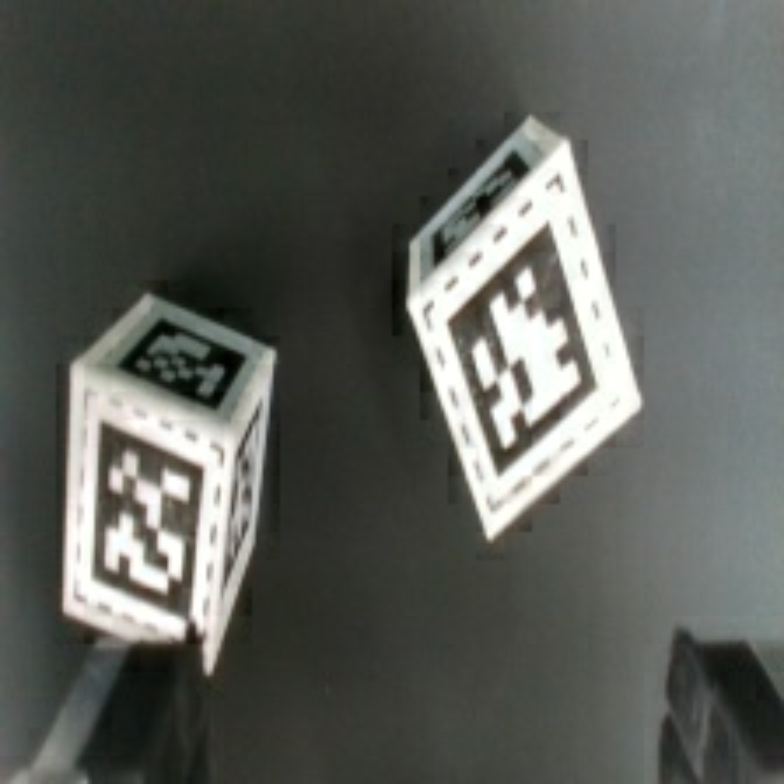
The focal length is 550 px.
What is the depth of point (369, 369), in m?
0.13
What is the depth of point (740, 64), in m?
0.12
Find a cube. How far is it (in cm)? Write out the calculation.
Position in the image: (509, 302)
Edges: (425, 352), (610, 301)
Size in the image = sqrt((610 - 425)^2 + (352 - 301)^2) = 192 px
Real size: about 3.3 cm
Distance = focal length * real size / size in the image = 550 * 3.3 / 192 = 9.5 cm
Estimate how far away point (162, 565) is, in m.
0.11
